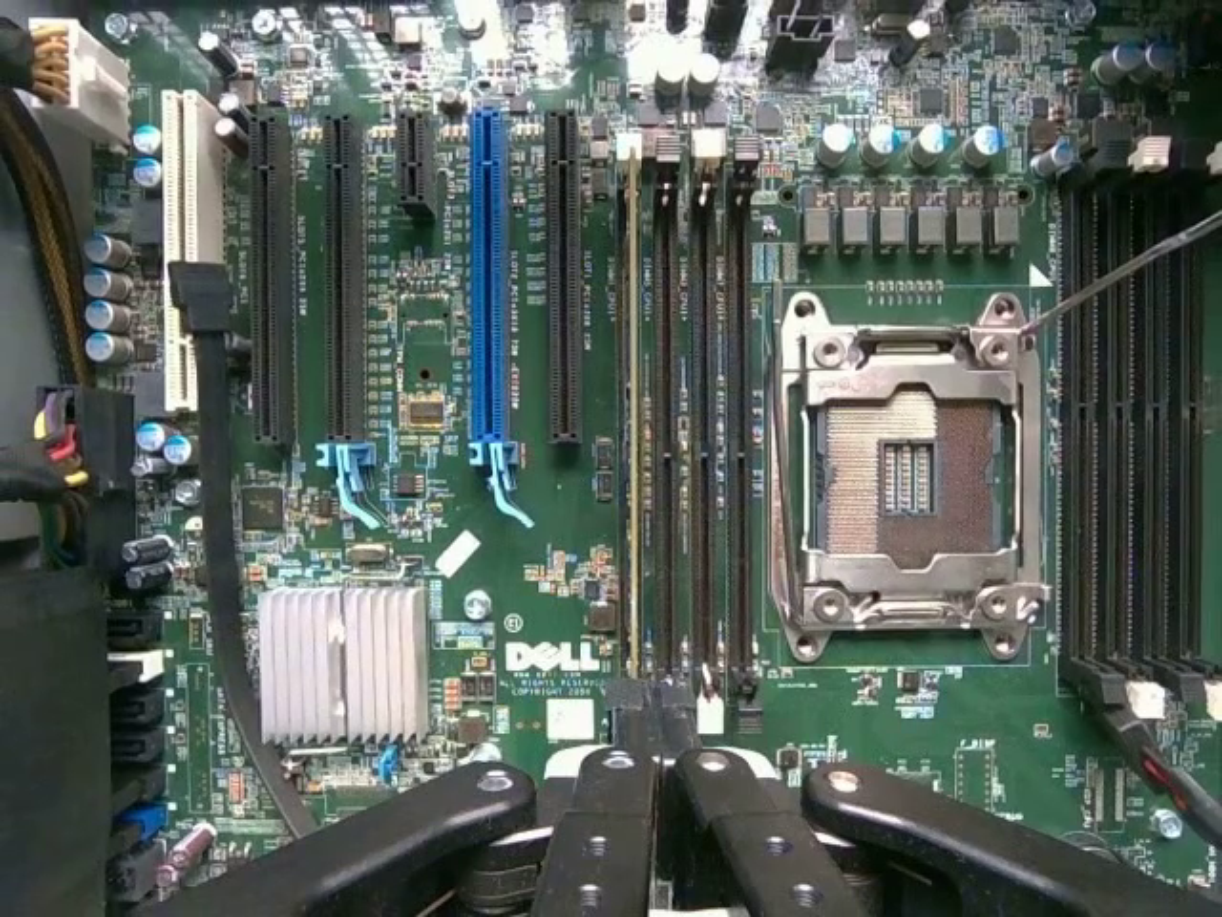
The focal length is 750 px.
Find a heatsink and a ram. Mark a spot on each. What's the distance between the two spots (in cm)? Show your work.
Heatsink: at (346, 661), depth ≈ 20.4 cm
Ram: at (634, 402), depth ≈ 20.4 cm
Gap in the image plane ≈ 10.6 cm
Depth gap = 20.4 - 20.4 = 0.0 cm
Distance = √(gap in the image plane² + depth gap²) = √(10.6² + 0.0²) = 10.6 cm
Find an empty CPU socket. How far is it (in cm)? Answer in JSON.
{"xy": [915, 469], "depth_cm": 20.8}
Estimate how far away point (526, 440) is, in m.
0.212
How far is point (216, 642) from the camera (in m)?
0.209
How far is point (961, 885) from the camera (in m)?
0.087
